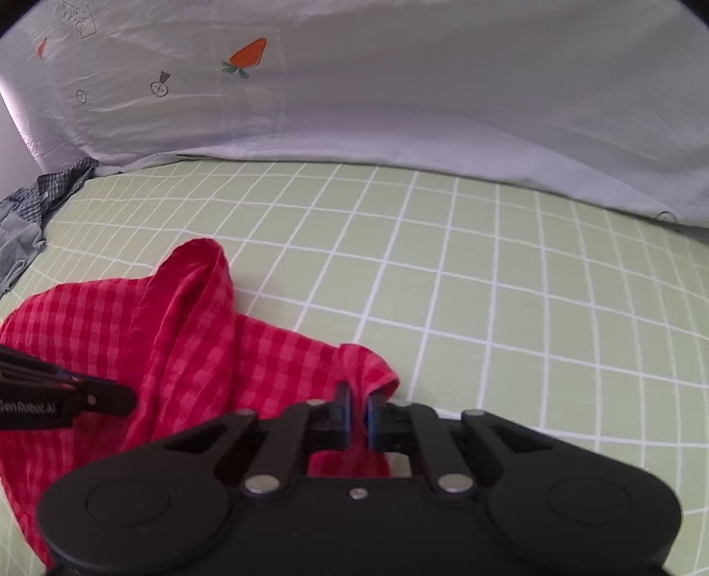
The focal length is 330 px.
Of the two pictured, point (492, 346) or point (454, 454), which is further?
point (492, 346)

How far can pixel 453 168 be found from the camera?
283 millimetres

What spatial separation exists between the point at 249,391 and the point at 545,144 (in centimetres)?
31.7

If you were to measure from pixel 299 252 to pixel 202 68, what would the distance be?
0.253 meters

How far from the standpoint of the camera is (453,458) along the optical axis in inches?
2.52

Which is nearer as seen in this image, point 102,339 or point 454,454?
point 454,454

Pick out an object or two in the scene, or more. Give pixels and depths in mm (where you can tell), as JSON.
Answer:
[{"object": "grey-blue checked garment", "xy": [31, 208]}, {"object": "shorts", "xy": [191, 337], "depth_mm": 175}, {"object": "mat", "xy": [488, 288], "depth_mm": 210}]

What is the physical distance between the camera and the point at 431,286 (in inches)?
8.41

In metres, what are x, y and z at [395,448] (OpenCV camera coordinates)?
(0.010, 0.042, 0.092)

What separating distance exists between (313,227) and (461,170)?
0.486 feet

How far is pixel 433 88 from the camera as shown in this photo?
9.55 inches

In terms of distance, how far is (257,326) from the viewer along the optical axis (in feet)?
0.608

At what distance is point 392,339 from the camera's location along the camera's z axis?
0.195 meters

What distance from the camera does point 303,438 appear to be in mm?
77

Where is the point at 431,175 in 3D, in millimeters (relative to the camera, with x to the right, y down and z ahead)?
(65, -123, 286)

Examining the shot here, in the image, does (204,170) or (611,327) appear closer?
(611,327)

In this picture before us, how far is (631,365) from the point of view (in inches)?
6.45

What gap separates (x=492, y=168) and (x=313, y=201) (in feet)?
0.552
